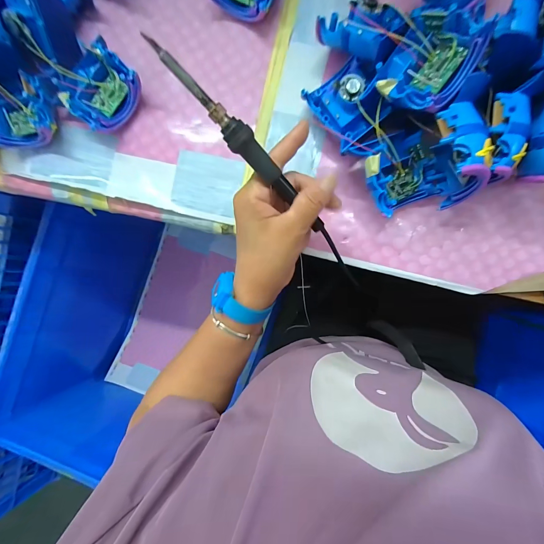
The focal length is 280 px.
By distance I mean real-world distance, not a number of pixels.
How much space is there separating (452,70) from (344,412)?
0.316 m

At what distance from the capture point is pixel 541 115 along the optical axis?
0.231m

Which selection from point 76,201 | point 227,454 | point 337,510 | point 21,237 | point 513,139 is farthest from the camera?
point 21,237

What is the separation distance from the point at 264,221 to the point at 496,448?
26.1 cm

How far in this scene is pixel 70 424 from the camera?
80.4 cm

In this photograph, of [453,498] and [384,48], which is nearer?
[453,498]

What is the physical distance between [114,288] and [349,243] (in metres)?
0.749

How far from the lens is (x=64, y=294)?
0.697m

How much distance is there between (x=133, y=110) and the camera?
1.218 feet

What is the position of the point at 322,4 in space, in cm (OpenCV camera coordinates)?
(6.3, -30.9, 34.3)

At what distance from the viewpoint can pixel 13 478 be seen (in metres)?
0.750

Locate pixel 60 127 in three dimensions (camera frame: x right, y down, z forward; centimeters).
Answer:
(-26.0, -17.8, 39.2)

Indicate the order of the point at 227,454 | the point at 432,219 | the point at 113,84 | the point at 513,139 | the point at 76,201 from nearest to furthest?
the point at 227,454, the point at 513,139, the point at 432,219, the point at 113,84, the point at 76,201

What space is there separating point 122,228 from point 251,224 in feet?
2.189

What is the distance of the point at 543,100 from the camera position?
0.229 meters

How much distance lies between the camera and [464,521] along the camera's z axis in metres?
0.151

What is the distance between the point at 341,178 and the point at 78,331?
2.536 ft

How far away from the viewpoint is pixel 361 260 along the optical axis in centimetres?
33.1

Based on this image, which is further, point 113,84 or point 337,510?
point 113,84

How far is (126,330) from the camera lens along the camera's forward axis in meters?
0.917

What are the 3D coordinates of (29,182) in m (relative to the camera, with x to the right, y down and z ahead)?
(-0.306, -0.111, 0.400)

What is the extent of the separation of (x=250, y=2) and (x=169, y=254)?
70.3 centimetres

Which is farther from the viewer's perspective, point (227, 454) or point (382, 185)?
point (382, 185)
